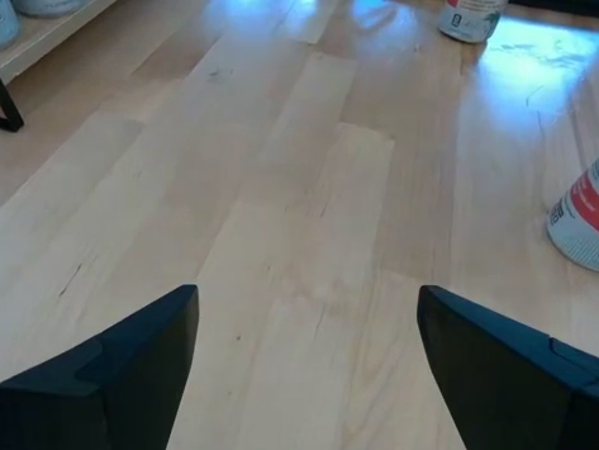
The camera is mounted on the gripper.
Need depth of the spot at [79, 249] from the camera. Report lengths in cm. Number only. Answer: 23.3
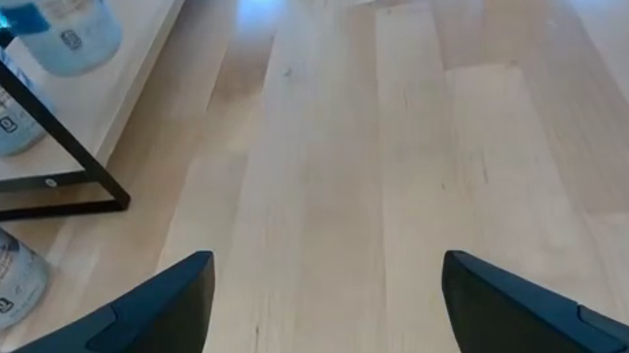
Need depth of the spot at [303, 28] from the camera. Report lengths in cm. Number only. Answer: 39.3
